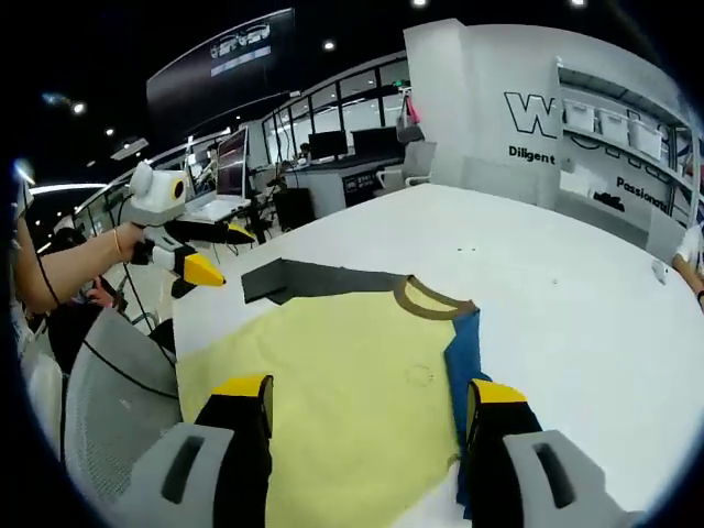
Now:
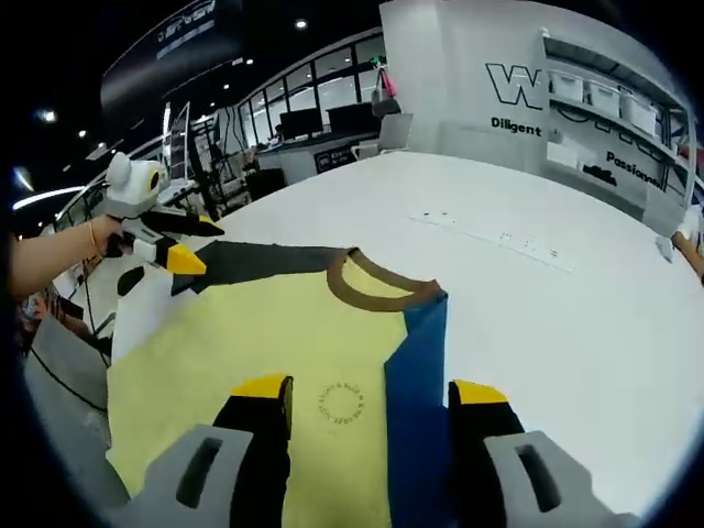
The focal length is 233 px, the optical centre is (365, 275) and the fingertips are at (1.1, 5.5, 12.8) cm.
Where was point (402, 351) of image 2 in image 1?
[452, 346]
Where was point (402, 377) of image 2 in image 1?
[455, 366]
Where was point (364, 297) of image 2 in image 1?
[423, 310]
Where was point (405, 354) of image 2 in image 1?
[455, 349]
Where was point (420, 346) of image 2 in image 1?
[464, 342]
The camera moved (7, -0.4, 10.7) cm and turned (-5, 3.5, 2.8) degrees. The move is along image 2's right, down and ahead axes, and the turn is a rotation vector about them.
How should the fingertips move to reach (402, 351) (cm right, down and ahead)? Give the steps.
Same point in image 1: (452, 346)
Lens distortion: too large to triangulate
Depth by eye ≈ 18.2 cm
Right of the camera ≈ 3.0 cm
Down from the camera ≈ 6.2 cm
Offset = (right, down, depth) - fingertips = (3.0, 6.2, 18.2) - (1.1, 5.5, 12.8) = (1.9, 0.7, 5.4) cm
Between the fingers? no
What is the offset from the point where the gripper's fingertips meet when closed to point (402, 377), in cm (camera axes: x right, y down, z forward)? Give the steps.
Same point in image 1: (455, 366)
Lens distortion: too large to triangulate
Depth by eye ≈ 16.2 cm
Right of the camera ≈ 2.8 cm
Down from the camera ≈ 7.7 cm
Offset = (right, down, depth) - fingertips = (2.8, 7.7, 16.2) - (1.1, 5.5, 12.8) = (1.7, 2.2, 3.4) cm
Between the fingers? no
